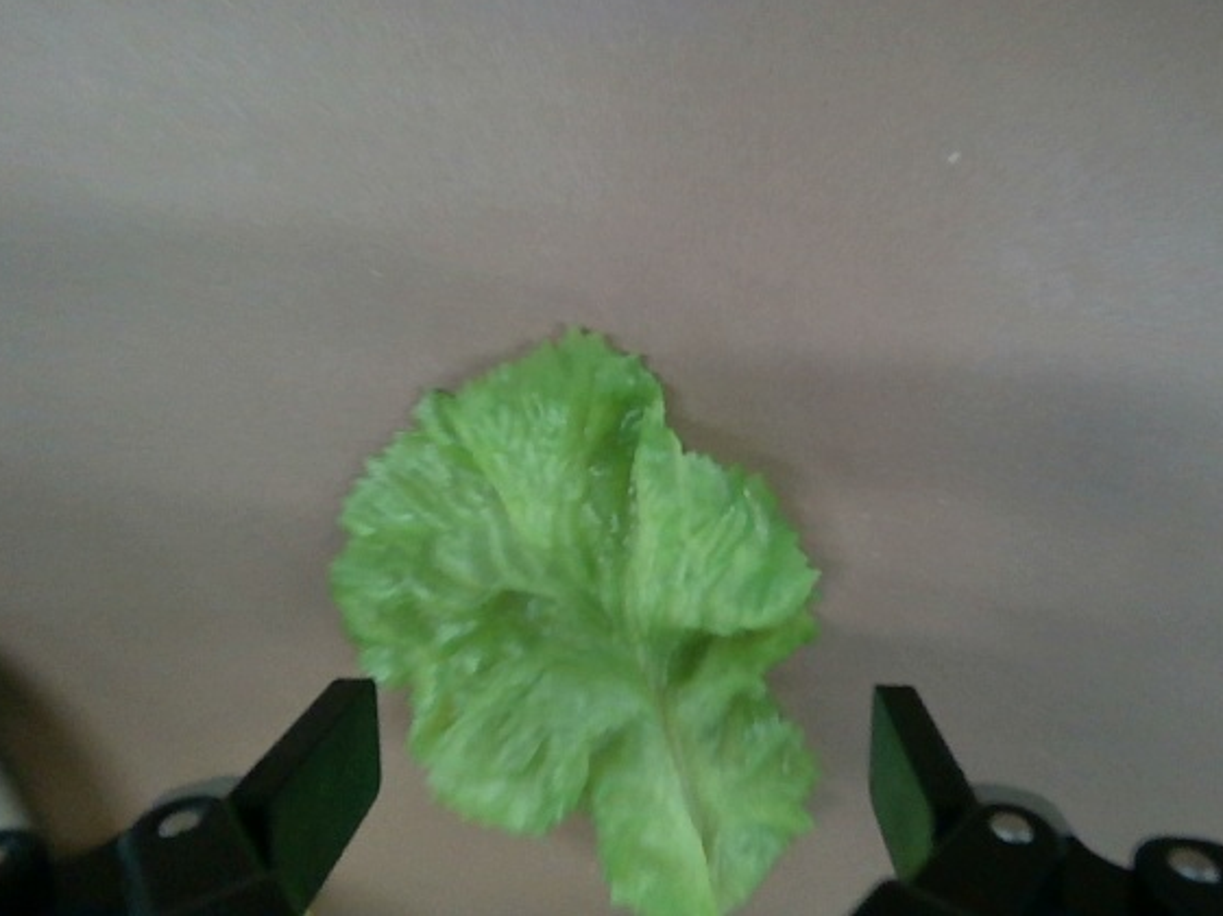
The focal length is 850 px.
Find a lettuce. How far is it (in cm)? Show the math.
Pixel: (583, 594)
Edge pixels: (397, 436), (795, 834)
Span in pixels = sqrt((795 - 397)^2 + (834 - 436)^2) = 563 px
Real span: about 15.4 cm
Distance from the camera = focal length * real span / span in pixels = 850 * 15.4 / 563 = 23.3 cm
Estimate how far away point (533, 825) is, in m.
0.201
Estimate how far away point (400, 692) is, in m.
0.232
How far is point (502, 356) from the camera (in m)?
0.218
